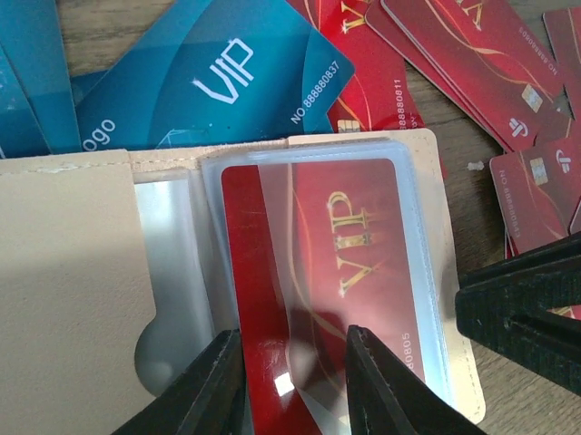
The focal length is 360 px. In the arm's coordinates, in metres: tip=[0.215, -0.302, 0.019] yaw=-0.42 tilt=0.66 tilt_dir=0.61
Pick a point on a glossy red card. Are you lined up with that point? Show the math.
Glossy red card: pixel (318, 239)
Where the gripper would land if it went straight down: (296, 349)
Error right in the image ≈ 0.005 m
Error up in the image ≈ 0.030 m
Image right, in the arm's axes = (cos(yaw), sin(yaw)) = (cos(-0.42), sin(-0.42)) = (0.913, -0.408)
Image up, in the arm's axes = (-sin(yaw), cos(yaw)) = (0.408, 0.913)
Move = error right * image right + error up * image up = 0.005 * (0.913, -0.408) + 0.030 * (0.408, 0.913) = (0.017, 0.025) m
Goal = tip + move = (0.215, -0.302) + (0.017, 0.025) = (0.232, -0.277) m
Distance to move = sqrt(0.017^2 + 0.025^2) = 0.030 m
Lined up (within 0.02 m)? 0.030 >= 0.02, so no
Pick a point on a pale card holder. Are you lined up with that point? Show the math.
Pale card holder: pixel (95, 254)
Where the gripper would land if it went straight down: (296, 349)
Error right in the image ≈ -0.049 m
Error up in the image ≈ 0.025 m
Image right, in the arm's axes = (cos(yaw), sin(yaw)) = (cos(-0.42), sin(-0.42)) = (0.913, -0.408)
Image up, in the arm's axes = (-sin(yaw), cos(yaw)) = (0.408, 0.913)
Move = error right * image right + error up * image up = -0.049 * (0.913, -0.408) + 0.025 * (0.408, 0.913) = (-0.035, 0.043) m
Goal = tip + move = (0.215, -0.302) + (-0.035, 0.043) = (0.180, -0.259) m
Distance to move = sqrt((-0.035)^2 + 0.043^2) = 0.055 m
Lined up (within 0.02 m)? 0.055 >= 0.02, so no
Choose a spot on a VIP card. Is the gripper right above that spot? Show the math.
VIP card: pixel (221, 72)
Where the gripper would land if it went straight down: (296, 349)
Error right in the image ≈ -0.021 m
Error up in the image ≈ 0.078 m
Image right, in the arm's axes = (cos(yaw), sin(yaw)) = (cos(-0.42), sin(-0.42)) = (0.913, -0.408)
Image up, in the arm's axes = (-sin(yaw), cos(yaw)) = (0.408, 0.913)
Move = error right * image right + error up * image up = -0.021 * (0.913, -0.408) + 0.078 * (0.408, 0.913) = (0.013, 0.080) m
Goal = tip + move = (0.215, -0.302) + (0.013, 0.080) = (0.228, -0.222) m
Distance to move = sqrt(0.013^2 + 0.080^2) = 0.081 m
Lined up (within 0.02 m)? 0.081 >= 0.02, so no
